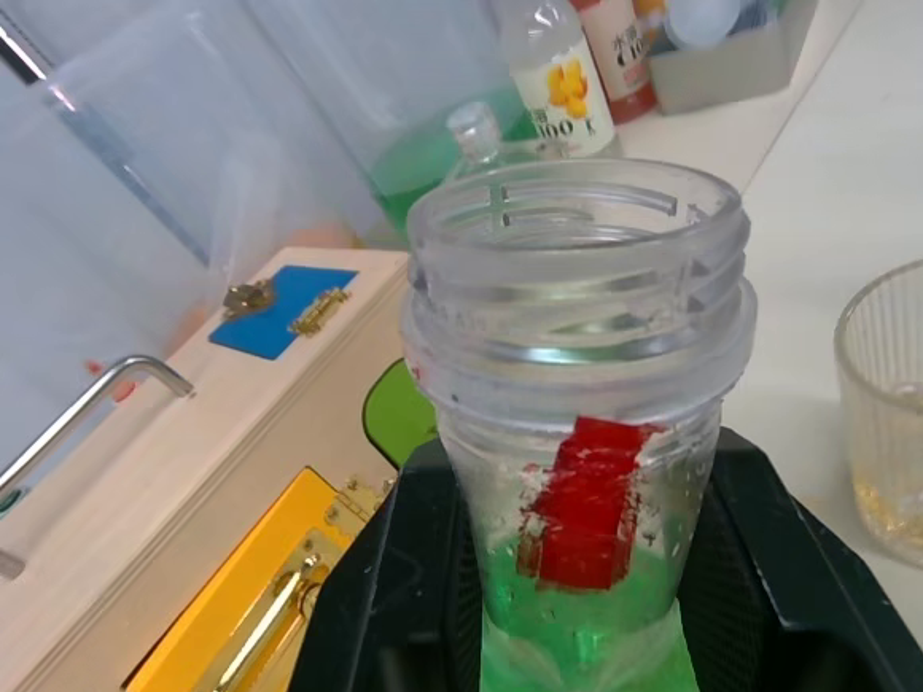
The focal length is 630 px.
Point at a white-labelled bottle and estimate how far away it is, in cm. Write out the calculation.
Location: (546, 48)
Edge pixels: (518, 90), (594, 65)
Span in the image = √((594 - 518)² + (90 - 65)²) = 80 px
Actual span ≈ 6.0 cm
Depth = focal length × actual span / span in the image = 630 × 6.0 / 80 = 47.2 cm
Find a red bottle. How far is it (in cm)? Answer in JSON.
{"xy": [616, 40], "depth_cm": 52.5}
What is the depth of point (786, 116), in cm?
47.0
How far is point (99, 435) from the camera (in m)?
0.300
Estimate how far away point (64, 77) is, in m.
0.301
